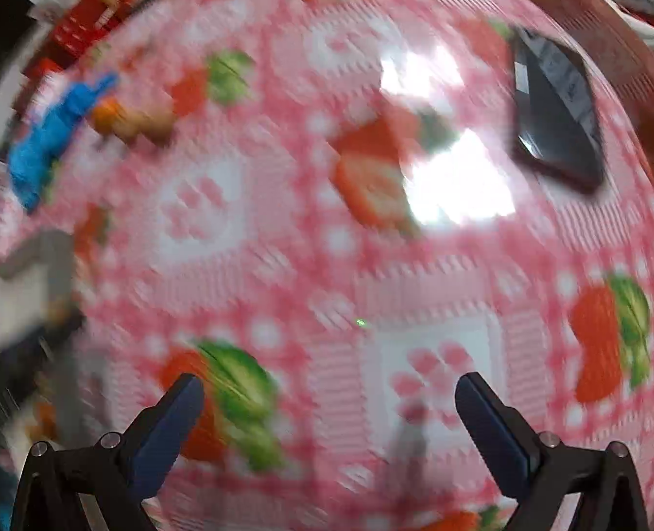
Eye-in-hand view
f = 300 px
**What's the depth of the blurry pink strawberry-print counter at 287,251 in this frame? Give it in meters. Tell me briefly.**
The camera is 0.162 m from the blurry pink strawberry-print counter at 287,251.

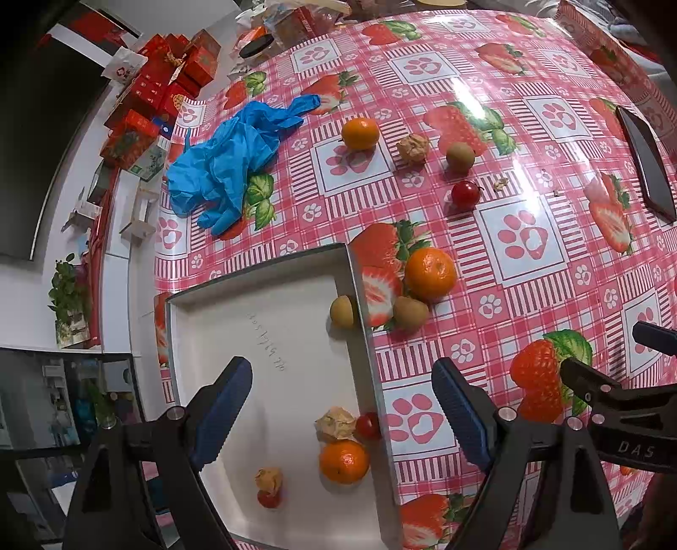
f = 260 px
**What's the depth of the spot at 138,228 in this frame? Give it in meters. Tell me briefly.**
The camera is 1.136 m from the spot at 138,228.

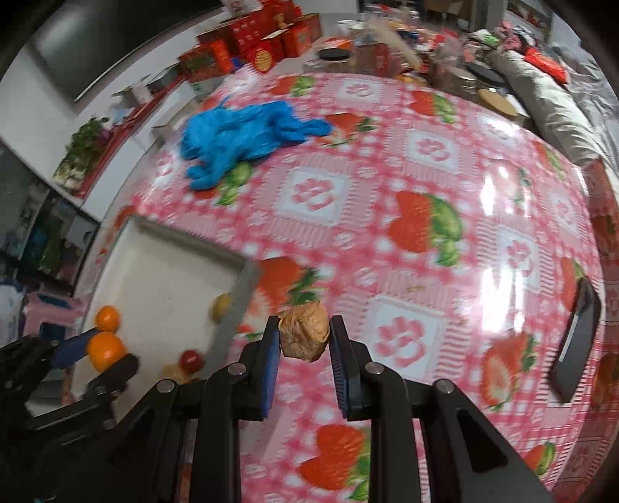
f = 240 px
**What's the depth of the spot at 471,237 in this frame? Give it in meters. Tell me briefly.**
The camera is 0.205 m from the spot at 471,237.

